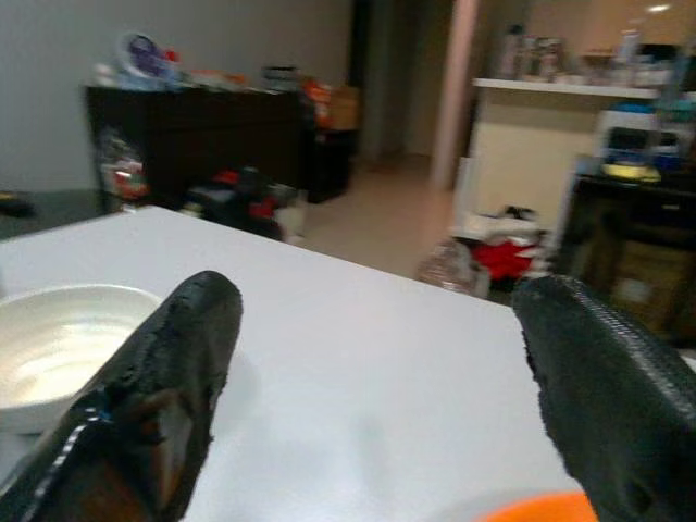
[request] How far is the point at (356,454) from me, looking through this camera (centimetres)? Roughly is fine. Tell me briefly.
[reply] The point at (356,454) sits 31 cm from the camera.
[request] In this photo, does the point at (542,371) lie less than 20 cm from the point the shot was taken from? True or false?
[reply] True
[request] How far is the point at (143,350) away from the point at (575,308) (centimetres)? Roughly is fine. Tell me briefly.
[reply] Taking depth into account, the point at (143,350) and the point at (575,308) are 7 cm apart.
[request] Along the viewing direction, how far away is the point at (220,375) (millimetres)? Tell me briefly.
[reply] The point at (220,375) sits 86 mm from the camera.
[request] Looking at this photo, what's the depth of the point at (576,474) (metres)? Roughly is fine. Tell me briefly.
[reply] From the lens, the point at (576,474) is about 0.08 m away.
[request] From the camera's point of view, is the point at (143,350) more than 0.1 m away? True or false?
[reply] False
